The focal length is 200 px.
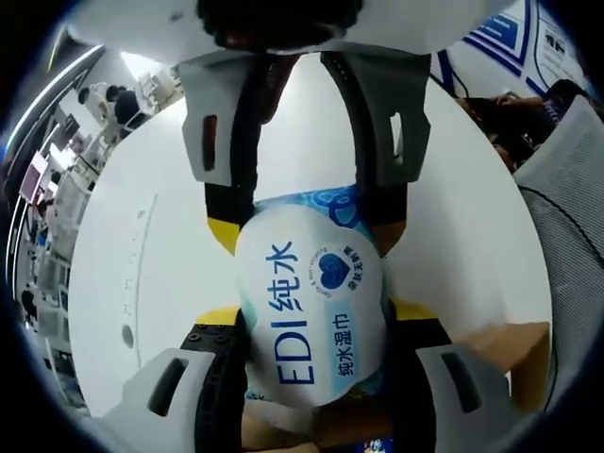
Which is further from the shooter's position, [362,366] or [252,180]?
[252,180]

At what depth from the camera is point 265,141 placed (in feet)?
0.866

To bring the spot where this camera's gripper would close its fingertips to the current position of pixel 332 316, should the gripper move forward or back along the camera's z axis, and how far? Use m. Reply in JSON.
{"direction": "back", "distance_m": 0.050}

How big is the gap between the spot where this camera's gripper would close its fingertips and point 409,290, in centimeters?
9.1

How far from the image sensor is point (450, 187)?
0.183 m

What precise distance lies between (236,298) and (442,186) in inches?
9.66

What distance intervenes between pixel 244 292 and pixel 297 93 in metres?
0.349

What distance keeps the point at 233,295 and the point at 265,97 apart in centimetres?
17.0

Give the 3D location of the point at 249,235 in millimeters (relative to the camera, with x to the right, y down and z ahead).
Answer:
(-29, 8, 93)

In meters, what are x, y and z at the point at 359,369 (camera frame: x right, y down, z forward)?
(0.021, 0.064, 0.066)

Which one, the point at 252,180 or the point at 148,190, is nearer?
the point at 252,180

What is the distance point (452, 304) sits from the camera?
13.4 centimetres

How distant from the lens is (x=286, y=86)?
0.339 m

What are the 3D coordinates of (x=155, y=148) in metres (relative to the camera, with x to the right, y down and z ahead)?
(-0.377, -0.171, 0.355)

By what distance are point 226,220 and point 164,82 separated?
4858 mm

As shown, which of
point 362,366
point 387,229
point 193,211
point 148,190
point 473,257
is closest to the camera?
point 362,366

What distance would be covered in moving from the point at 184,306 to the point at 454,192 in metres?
0.327

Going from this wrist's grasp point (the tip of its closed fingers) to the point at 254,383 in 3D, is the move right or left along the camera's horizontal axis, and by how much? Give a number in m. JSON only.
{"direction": "left", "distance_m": 0.024}

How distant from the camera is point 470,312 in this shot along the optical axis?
12.5 cm

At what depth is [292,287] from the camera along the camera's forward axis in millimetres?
79

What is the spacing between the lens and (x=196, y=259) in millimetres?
200

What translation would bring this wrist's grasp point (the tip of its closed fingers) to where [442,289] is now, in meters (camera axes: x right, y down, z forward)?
(0.120, 0.012, 0.019)

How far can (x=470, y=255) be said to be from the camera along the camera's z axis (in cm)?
14.8

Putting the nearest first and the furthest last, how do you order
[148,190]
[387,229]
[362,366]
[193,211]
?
[362,366]
[387,229]
[193,211]
[148,190]

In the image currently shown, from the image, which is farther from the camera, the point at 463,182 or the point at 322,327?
the point at 463,182

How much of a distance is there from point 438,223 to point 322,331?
161 millimetres

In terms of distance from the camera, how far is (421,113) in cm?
6.3
